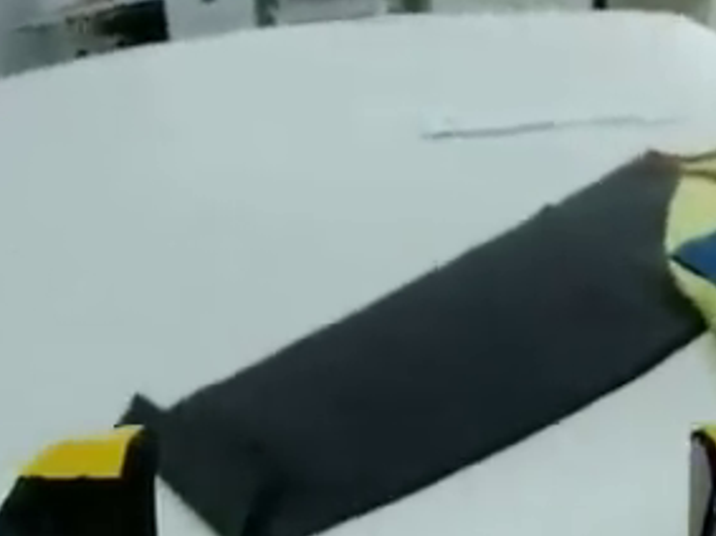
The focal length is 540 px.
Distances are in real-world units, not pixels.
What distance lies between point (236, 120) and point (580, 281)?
398 millimetres

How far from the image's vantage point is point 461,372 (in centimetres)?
25.0

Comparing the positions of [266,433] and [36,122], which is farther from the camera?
[36,122]

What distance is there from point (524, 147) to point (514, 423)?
0.954 feet

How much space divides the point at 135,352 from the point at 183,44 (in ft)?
2.630

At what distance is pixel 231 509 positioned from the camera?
0.650 ft

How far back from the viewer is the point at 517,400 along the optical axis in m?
0.233

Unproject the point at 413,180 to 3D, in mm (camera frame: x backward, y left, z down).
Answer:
(-411, -43, -67)

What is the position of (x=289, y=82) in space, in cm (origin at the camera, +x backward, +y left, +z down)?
(-64.2, 8.9, -23.0)

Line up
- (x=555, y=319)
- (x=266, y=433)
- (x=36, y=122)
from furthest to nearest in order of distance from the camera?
1. (x=36, y=122)
2. (x=555, y=319)
3. (x=266, y=433)

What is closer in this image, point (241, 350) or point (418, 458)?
point (418, 458)

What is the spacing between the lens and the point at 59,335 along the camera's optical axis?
0.952 feet

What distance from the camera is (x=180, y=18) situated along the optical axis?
2.029 metres

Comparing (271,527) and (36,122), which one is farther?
(36,122)

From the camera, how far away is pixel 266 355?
0.272 m

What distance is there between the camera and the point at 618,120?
0.484 m

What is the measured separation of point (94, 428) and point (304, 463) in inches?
4.27

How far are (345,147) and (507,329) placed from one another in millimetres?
256

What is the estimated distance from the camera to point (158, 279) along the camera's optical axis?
331 mm

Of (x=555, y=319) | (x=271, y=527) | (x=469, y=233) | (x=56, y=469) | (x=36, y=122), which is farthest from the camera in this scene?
(x=36, y=122)

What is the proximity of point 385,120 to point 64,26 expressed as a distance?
9.400ft

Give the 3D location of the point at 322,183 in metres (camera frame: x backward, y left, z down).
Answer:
(-0.418, 0.028, -0.066)

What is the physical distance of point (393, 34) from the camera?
2.718ft
